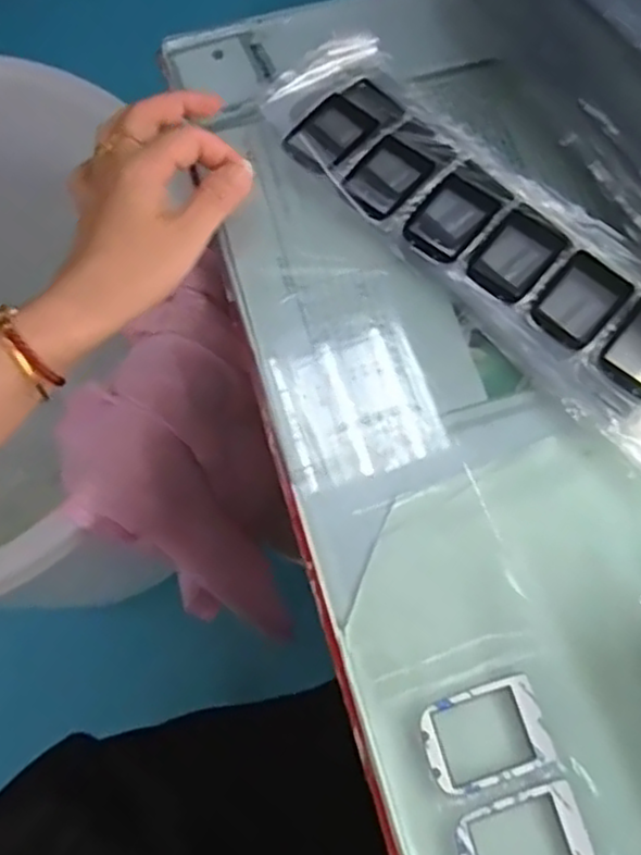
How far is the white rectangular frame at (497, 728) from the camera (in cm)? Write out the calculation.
Edge pixels: (425, 755), (540, 712)
Actual span ≈ 5.1 cm
Apparent span = √((540 − 425)² + (755 − 712)²) = 123 px
Focal length ≈ 760 px
Depth = focal length × actual span ÷ apparent span = 760 × 5.1 ÷ 123 = 31.5 cm
